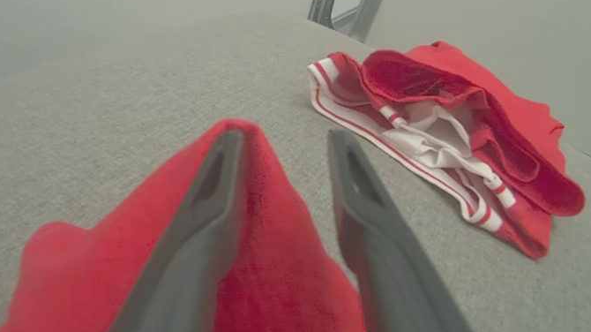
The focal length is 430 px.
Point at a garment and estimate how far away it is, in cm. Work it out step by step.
Location: (420, 99)
Endpoints: (366, 59), (575, 214)
Span in the image = √((575 - 366)² + (214 - 59)²) = 260 px
True span ≈ 16.5 cm
Distance from the camera = focal length · true span / span in the image = 430 · 16.5 / 260 = 27.3 cm
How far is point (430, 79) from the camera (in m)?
0.291
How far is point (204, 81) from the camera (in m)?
0.317
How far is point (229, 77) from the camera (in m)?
0.331
